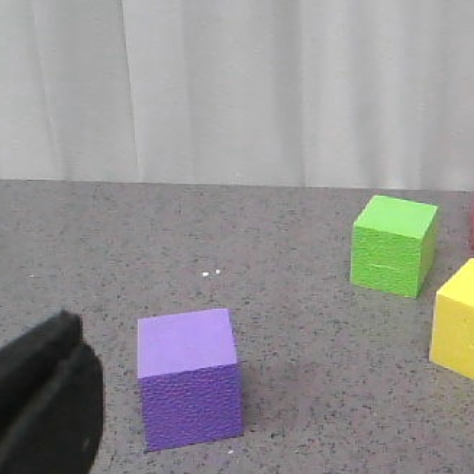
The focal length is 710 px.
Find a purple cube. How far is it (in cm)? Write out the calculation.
Location: (187, 360)
Endpoints: (181, 313), (197, 441)
Size in pixels = sqrt((197 - 181)^2 + (441 - 313)^2) = 129 px
Physical size: about 8.2 cm
Distance = focal length * physical size / size in pixels = 710 * 8.2 / 129 = 45.1 cm
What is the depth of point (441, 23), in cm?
70.9
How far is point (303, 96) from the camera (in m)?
0.75
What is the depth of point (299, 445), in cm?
45.7
